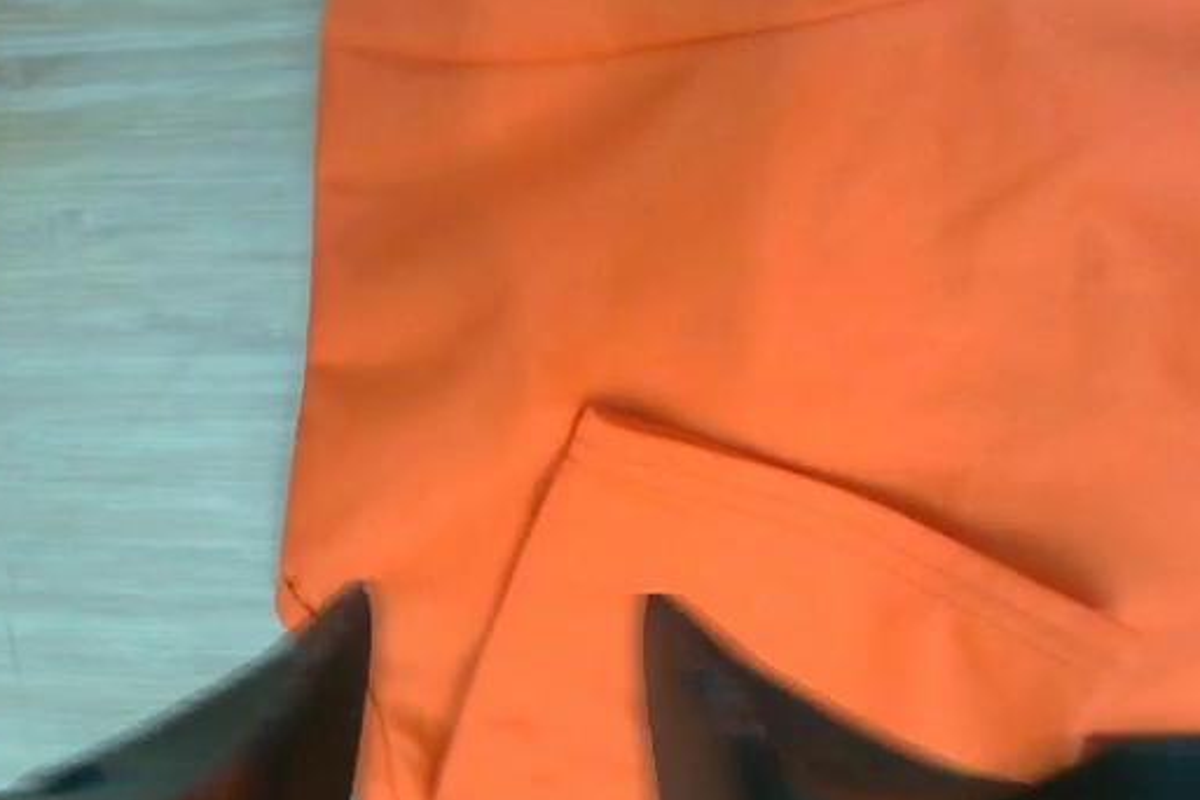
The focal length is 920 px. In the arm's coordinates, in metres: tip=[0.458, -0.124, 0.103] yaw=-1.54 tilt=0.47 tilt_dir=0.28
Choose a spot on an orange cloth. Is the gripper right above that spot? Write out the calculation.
Orange cloth: pixel (803, 277)
Spot straight below the gripper: (557, 422)
Gap right in the picture ≈ 0.054 m
Gap up in the picture ≈ 0.037 m
Picture right, in the arm's axes = (cos(yaw), sin(yaw)) = (cos(-1.54), sin(-1.54)) = (0.031, -1.000)
Picture up, in the arm's axes = (-sin(yaw), cos(yaw)) = (1.000, 0.031)
Move = gap right * picture right + gap up * picture up = 0.054 * (0.031, -1.000) + 0.037 * (1.000, 0.031) = (0.039, -0.053) m
Goal = tip + move = (0.458, -0.124) + (0.039, -0.053) = (0.497, -0.177) m
Length of the move = sqrt(0.039^2 + (-0.053)^2) = 0.066 m
Lined up (within 0.02 m)? 0.066 >= 0.02, so no
